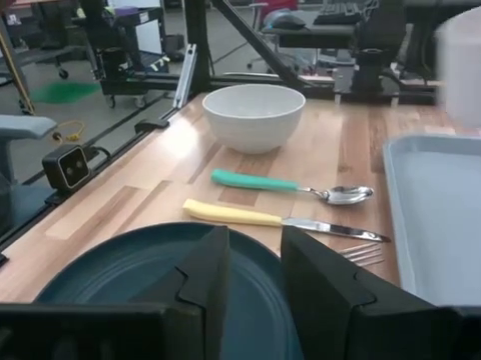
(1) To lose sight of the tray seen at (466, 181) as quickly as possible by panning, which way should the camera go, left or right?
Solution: left
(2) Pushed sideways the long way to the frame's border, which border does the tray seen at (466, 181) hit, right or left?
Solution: left
